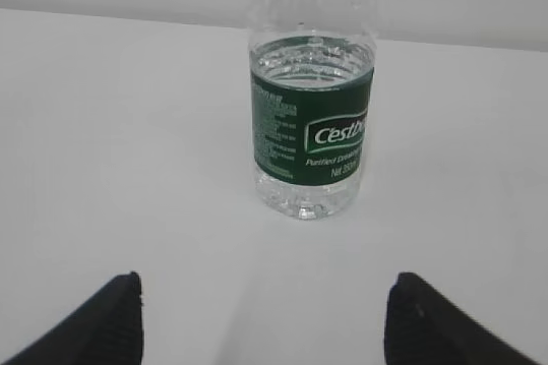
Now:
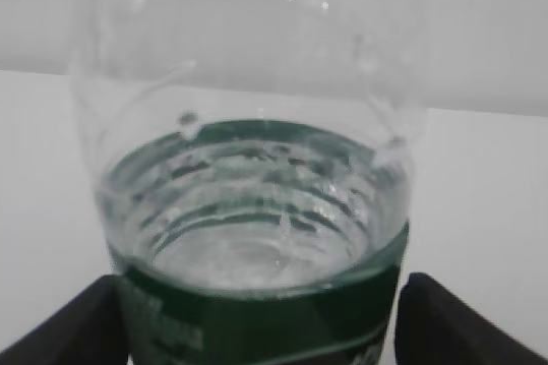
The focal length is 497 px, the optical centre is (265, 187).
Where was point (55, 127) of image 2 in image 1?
[161, 56]
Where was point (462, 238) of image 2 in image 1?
[423, 113]
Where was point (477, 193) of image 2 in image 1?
[438, 89]
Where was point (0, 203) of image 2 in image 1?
[144, 100]
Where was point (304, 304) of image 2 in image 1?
[333, 94]
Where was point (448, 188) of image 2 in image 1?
[420, 87]
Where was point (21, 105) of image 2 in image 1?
[133, 42]
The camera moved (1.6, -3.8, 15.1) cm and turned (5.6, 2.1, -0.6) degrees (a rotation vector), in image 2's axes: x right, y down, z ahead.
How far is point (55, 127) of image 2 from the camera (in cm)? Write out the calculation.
Match in image 1: (161, 56)
Lens distortion: small
Without the rotation = (161, 56) rotated by (-5.6, -2.1, 0.6) degrees = (145, 105)
Parallax in x = 145 - 55 = 90 px
Pixels from centre = 145 - 265 = -120 px
Depth = (focal length * move right - pixels from centre * move ahead) / parallax = (497 * 1.6 - (-120) * 15.1) / 90 = (795.2 - (-1812)) / 90 = 2607.2 / 90 = 29.0 cm
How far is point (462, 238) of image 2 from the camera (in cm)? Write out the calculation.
Match in image 1: (423, 113)
Lens distortion: small
Without the rotation = (423, 113) rotated by (-5.6, -2.1, 0.6) degrees = (402, 164)
Parallax in y = 164 - 238 = -74 px
Pixels from centre = 164 - 187 = -23 px
Depth = (focal length * move down - pixels from centre * move ahead) / parallax = (497 * (-3.8) - (-23) * 15.1) / (-74) = (-1888.6 - (-347.3)) / (-74) = -1541.3 / (-74) = 20.8 cm
